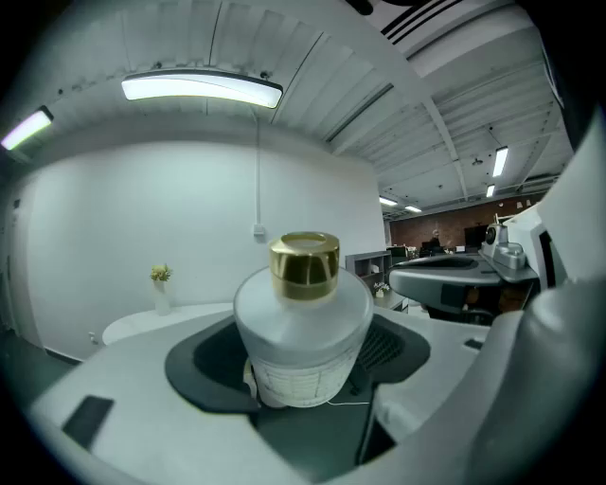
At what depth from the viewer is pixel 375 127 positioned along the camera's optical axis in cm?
157.7

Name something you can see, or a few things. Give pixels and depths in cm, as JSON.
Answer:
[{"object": "gold cap", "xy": [303, 266], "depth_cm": 5.2}]

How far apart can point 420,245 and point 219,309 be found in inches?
281.19

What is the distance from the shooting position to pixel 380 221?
2.21 meters

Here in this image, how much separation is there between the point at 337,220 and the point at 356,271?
65.7 cm

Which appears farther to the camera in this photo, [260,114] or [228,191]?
[260,114]

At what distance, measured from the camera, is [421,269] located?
3.91 inches

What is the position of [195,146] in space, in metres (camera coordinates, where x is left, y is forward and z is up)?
(1.015, 1.005, 0.881)

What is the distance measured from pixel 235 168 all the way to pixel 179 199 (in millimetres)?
568

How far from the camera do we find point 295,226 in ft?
4.65

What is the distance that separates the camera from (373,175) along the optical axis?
7.629 feet

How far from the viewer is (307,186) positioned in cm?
155.4

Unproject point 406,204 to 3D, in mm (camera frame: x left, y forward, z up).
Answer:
(-3830, 4569, 1337)

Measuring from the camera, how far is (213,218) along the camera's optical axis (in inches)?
41.58

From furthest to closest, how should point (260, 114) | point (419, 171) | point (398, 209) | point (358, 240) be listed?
point (398, 209) → point (419, 171) → point (358, 240) → point (260, 114)

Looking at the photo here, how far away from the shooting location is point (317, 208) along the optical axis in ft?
5.20

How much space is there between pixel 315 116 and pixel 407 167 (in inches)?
91.54
